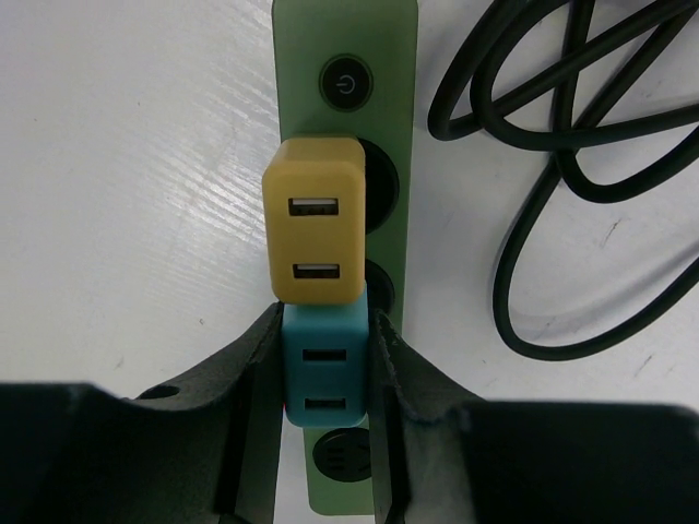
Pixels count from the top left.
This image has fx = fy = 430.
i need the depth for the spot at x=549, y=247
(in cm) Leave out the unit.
19.7
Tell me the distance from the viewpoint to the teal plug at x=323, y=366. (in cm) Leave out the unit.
12.5
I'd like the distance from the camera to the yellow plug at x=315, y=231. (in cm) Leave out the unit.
10.9
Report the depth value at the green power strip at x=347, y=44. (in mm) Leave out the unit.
133
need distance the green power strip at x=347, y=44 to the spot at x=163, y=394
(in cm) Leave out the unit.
11.4
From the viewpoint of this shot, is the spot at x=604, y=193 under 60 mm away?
no
